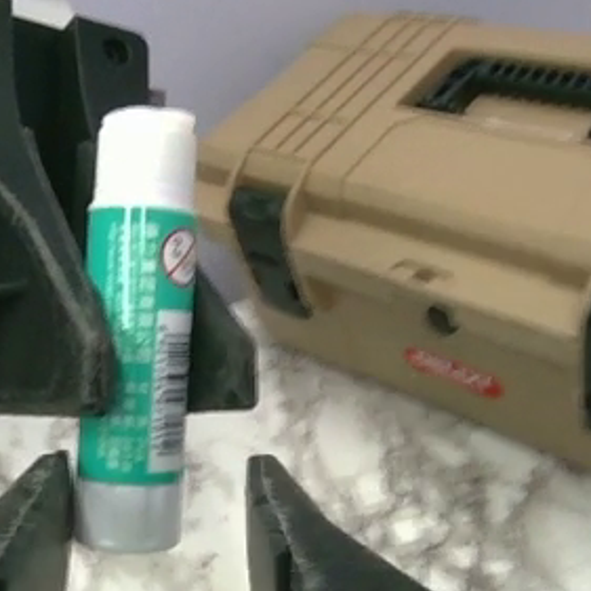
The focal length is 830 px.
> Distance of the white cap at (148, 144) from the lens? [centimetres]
14.0 cm
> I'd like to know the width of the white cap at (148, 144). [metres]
0.018 m
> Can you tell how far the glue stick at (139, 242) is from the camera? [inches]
5.5 in
